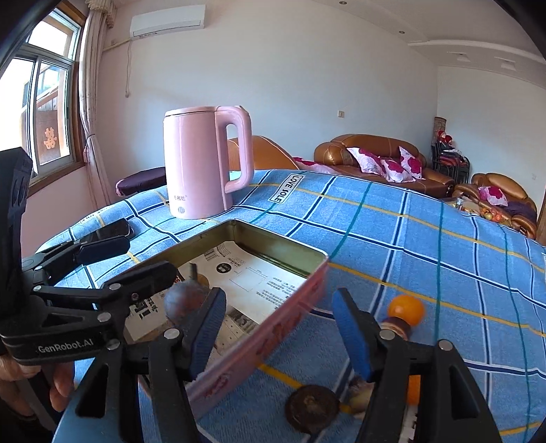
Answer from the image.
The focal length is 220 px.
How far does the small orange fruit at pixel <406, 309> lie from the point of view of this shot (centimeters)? It's 16 centimeters away.
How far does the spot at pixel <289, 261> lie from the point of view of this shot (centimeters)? It's 25 centimeters away.
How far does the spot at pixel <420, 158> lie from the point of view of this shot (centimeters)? It's 269 centimeters away.
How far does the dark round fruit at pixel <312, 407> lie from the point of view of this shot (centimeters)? It's 9 centimeters away.
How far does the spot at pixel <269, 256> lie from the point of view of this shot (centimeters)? It's 27 centimeters away.
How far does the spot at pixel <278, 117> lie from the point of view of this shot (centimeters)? It's 223 centimeters away.
